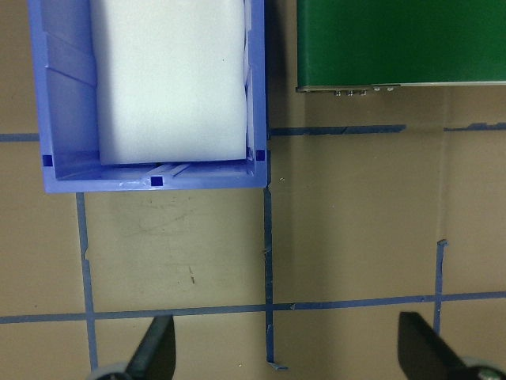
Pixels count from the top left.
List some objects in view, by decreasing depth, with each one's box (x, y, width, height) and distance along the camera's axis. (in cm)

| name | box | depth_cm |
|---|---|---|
| white foam sheet | [91, 0, 156, 165] | 42.5 |
| green box | [297, 0, 209, 91] | 39.2 |
| blue plastic bin | [28, 0, 239, 192] | 34.7 |

